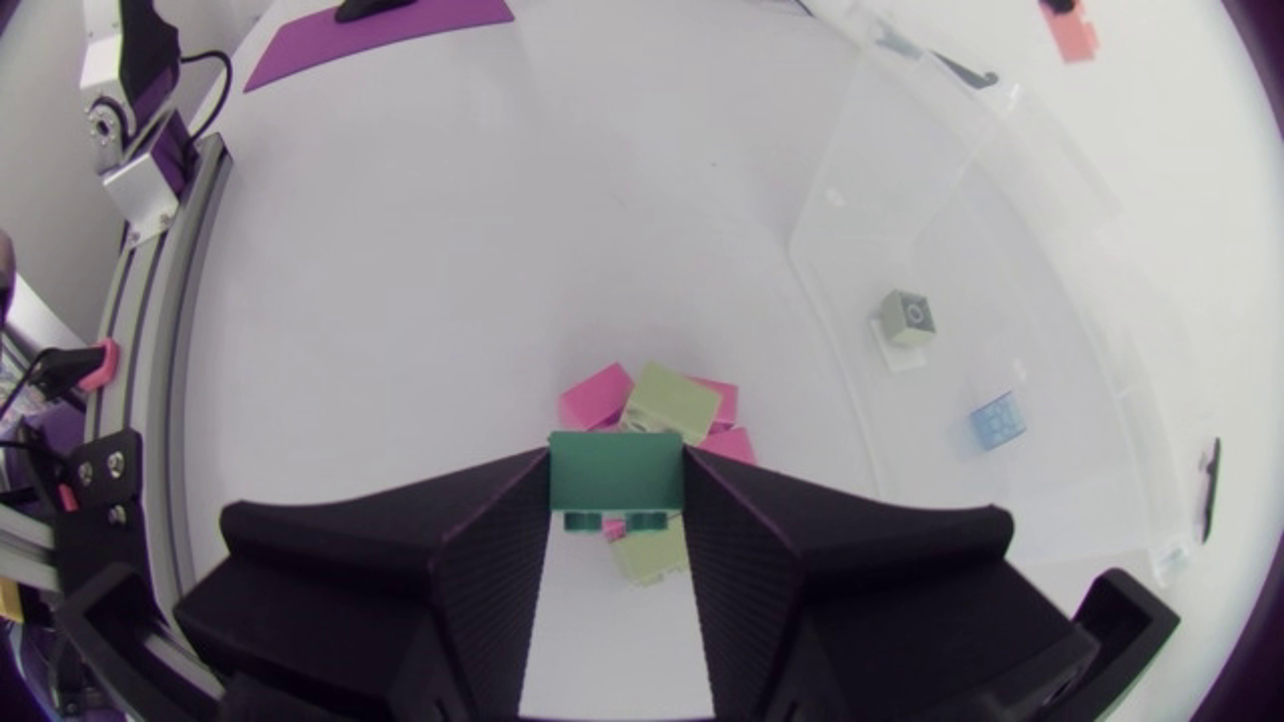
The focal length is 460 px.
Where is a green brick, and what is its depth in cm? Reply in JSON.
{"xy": [612, 470], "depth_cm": 9.9}
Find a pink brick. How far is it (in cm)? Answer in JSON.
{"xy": [590, 404], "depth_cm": 19.5}
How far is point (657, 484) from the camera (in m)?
0.098
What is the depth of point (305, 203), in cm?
26.7
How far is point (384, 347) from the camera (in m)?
0.224
